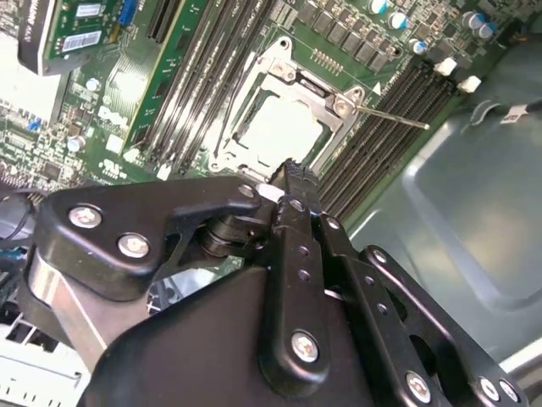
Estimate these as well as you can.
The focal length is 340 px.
### please estimate depth for pixel (171, 158)
In cm, please. Roughly is fine.
23

### How far off is pixel (260, 357) from pixel (162, 167)? In cm, please. Roughly is fine.
19

### Compute the depth difference, pixel (525, 246) minus pixel (260, 357). In cm, please. Roughly is fine.
8

### Depth estimate for pixel (162, 167), please. In cm, please. Roughly is fine.
23

### Say the depth of pixel (177, 182). In cm, please. Roughly is fine.
10

### Which lies at the greater depth: pixel (59, 181) or pixel (259, 92)?
pixel (59, 181)

